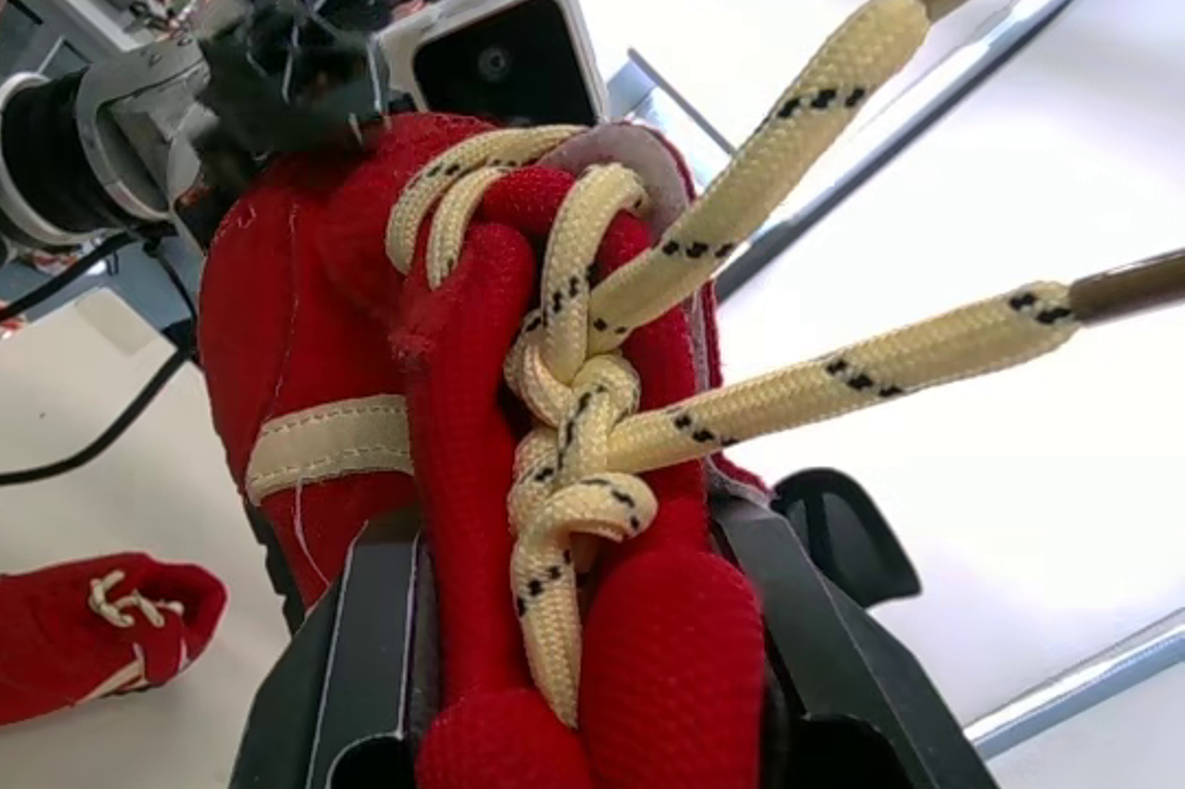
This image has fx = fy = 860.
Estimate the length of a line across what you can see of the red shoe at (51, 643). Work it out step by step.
Real span ~ 6.8 cm
Opposite edges: (37, 570), (64, 707)
Span in pixels = sqrt((64 - 37)**2 + (707 - 570)**2) = 140 px
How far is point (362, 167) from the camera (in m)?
0.120
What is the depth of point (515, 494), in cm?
7.4
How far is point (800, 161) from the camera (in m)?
0.064
